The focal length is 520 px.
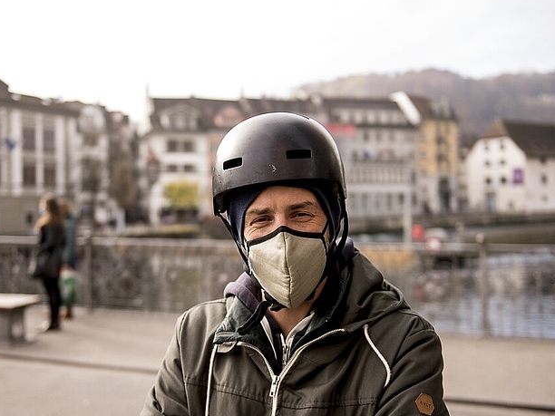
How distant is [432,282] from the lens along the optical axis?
7534mm

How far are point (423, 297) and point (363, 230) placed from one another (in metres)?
30.7

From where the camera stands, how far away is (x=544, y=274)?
6601 millimetres

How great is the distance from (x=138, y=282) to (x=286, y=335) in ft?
23.3

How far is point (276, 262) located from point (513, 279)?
6327 mm

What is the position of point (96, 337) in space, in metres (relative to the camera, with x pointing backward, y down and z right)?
(-6.12, 1.55, -2.16)

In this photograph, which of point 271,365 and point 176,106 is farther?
point 176,106

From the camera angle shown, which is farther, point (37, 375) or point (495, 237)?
point (495, 237)

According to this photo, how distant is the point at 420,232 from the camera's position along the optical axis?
107 feet

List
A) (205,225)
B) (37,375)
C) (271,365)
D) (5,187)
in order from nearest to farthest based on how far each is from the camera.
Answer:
1. (271,365)
2. (37,375)
3. (5,187)
4. (205,225)

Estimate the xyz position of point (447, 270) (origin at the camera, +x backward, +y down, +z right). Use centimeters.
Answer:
(-743, 88, 240)

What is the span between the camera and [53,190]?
1501 centimetres

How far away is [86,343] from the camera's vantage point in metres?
5.80

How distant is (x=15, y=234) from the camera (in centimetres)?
1207

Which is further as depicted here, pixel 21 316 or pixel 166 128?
pixel 166 128

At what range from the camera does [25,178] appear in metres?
13.6

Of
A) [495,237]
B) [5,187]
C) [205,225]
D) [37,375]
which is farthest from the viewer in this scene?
[205,225]

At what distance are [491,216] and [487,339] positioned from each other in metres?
20.3

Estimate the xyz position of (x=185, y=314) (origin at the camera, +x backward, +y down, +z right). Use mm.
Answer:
(-1503, 309, -268)

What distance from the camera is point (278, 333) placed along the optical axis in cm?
143

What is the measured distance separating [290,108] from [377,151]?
8.34 metres

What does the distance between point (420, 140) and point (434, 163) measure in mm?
8134

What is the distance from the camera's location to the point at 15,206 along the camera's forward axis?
12677 mm
